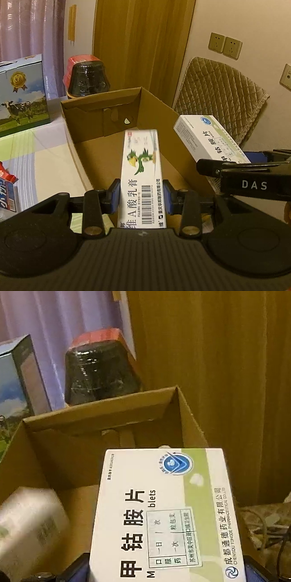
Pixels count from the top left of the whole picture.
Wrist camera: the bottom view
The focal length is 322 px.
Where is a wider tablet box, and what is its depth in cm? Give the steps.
Position in the image: (163, 548)
Edges: (91, 550), (241, 548)
Size in the image = √((241 - 91)² + (550 - 548)²) = 150 px
Actual size ≈ 6.3 cm
Depth = focal length × actual size / size in the image = 322 × 6.3 / 150 = 13.5 cm
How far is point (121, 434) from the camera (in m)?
0.421
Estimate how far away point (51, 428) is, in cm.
39.9
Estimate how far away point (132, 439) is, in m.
0.429
